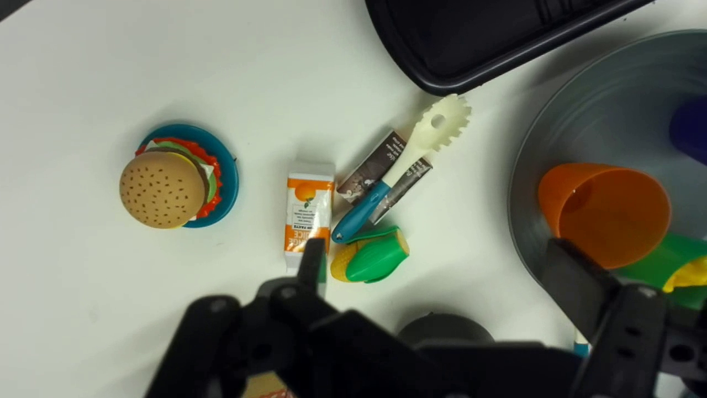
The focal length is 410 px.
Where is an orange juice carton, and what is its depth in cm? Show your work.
Location: (310, 181)
Edge pixels: (286, 217), (330, 220)
Apparent size = √((330 − 286)² + (220 − 217)²) = 44 px
Real size ≈ 3.7 cm
Depth = focal length × real size / apparent size = 410 × 3.7 / 44 = 34.5 cm
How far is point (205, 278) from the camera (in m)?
0.416
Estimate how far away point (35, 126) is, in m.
0.374
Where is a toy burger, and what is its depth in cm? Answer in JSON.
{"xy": [180, 174], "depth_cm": 31.9}
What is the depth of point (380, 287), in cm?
41.4
